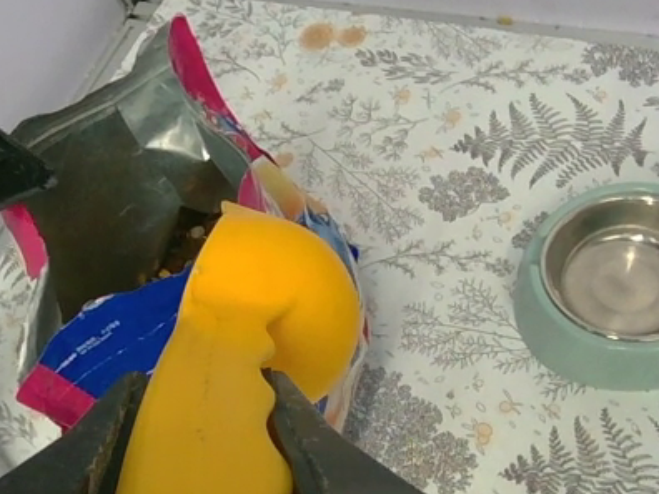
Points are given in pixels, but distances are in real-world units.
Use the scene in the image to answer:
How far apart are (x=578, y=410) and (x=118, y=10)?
30.02 inches

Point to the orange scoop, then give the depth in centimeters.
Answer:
[235, 393], 12.1 centimeters

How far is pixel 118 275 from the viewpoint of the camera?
1.714 feet

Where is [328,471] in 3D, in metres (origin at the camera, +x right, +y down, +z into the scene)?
(0.000, 0.029, 0.091)

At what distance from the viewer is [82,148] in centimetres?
43.0

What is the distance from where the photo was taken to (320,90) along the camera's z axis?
77.6 centimetres

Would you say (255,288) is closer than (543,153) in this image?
Yes

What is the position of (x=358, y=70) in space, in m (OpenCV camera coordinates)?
(0.026, -0.182, 0.776)

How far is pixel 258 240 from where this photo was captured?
18.7 centimetres

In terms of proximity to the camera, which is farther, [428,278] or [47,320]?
[428,278]

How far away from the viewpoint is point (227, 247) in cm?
18.3

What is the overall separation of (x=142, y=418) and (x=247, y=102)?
0.713m

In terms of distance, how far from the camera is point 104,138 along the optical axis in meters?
0.434

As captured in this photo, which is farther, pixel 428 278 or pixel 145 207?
pixel 428 278

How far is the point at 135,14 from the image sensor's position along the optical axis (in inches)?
37.19

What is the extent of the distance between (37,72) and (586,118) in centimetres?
62.6

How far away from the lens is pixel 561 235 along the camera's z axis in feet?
1.909

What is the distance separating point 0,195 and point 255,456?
0.299 metres
